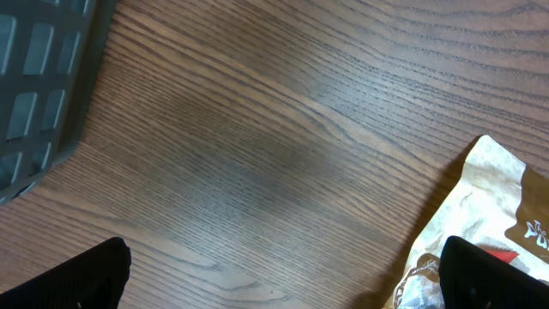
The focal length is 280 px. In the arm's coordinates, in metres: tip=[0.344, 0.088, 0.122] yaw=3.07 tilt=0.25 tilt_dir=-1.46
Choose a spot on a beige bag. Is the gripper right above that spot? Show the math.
Beige bag: at (492, 197)
Spot straight below the gripper: (282, 165)
Gap right in the picture ≈ 0.145 m
Gap up in the picture ≈ -0.014 m
Picture right, in the arm's axes = (cos(yaw), sin(yaw)) = (cos(3.07), sin(3.07)) = (-0.997, 0.072)
Picture up, in the arm's axes = (-sin(yaw), cos(yaw)) = (-0.072, -0.997)
Move = gap right · picture right + gap up · picture up = 0.145 · (-0.997, 0.072) + (-0.014) · (-0.072, -0.997) = (-0.144, 0.024) m
Goal = tip + move = (0.344, 0.088) + (-0.144, 0.024) = (0.200, 0.112) m
Distance to move = √((-0.144)² + 0.024²) = 0.146 m
Lined up (within 0.02 m)? 0.146 ≥ 0.02, so no
